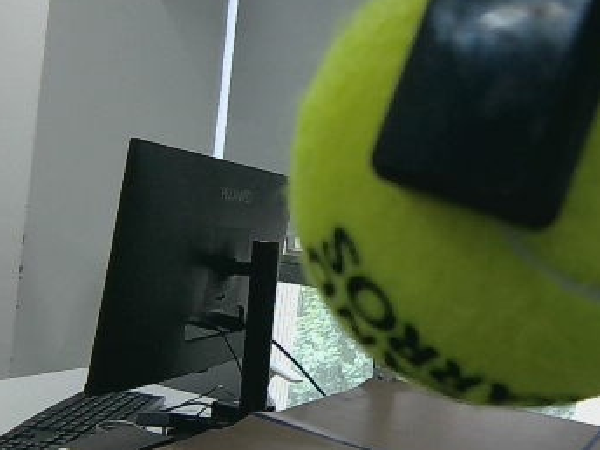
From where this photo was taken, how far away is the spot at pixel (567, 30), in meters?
0.084
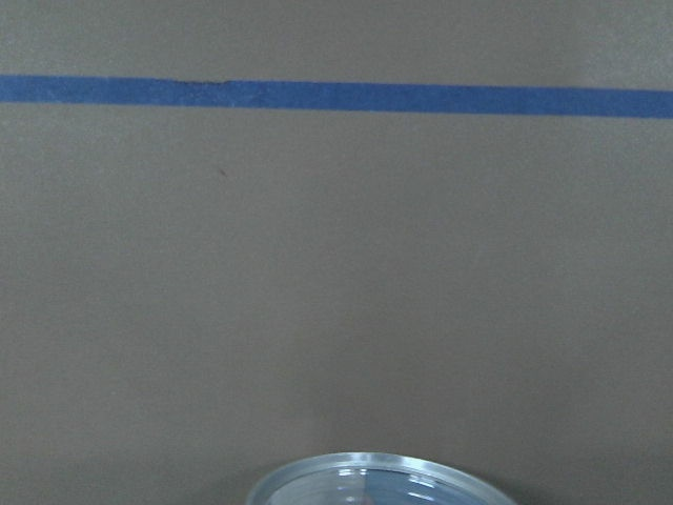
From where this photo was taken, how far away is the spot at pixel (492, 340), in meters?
0.181
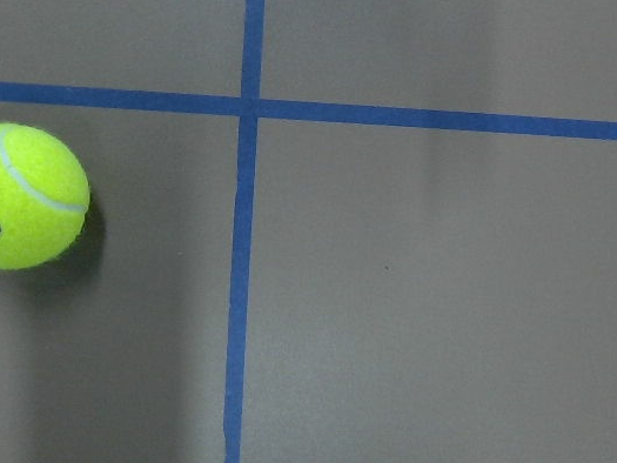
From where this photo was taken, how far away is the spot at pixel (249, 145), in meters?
0.298
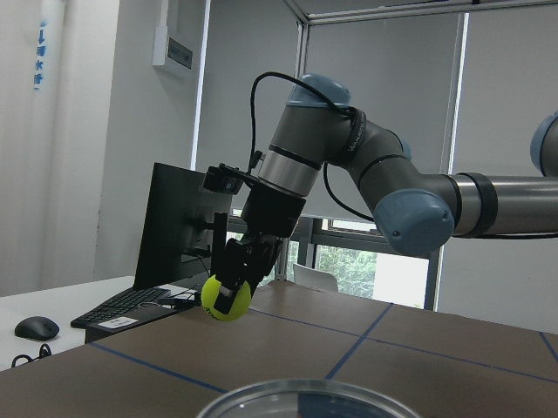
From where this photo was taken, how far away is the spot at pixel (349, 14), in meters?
1.334
